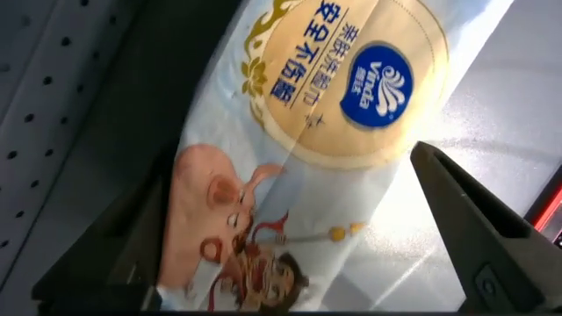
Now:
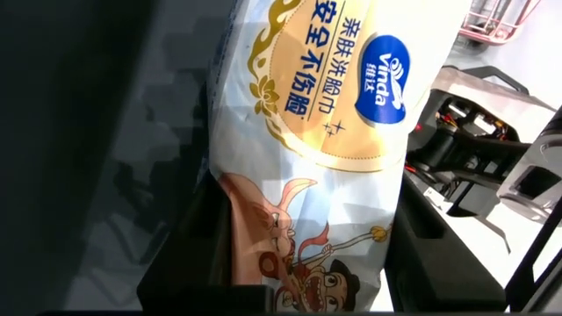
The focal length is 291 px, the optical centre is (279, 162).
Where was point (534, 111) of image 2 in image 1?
out of view
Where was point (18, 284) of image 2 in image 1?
out of view
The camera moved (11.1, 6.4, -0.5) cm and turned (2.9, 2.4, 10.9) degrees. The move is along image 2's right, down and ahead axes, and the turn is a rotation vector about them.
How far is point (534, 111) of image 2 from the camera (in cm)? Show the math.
In image 1: out of view, so can't triangulate
Depth by eye ≈ 85.7 cm
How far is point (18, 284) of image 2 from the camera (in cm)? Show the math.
In image 1: out of view, so can't triangulate
Depth by eye ≈ 21.5 cm
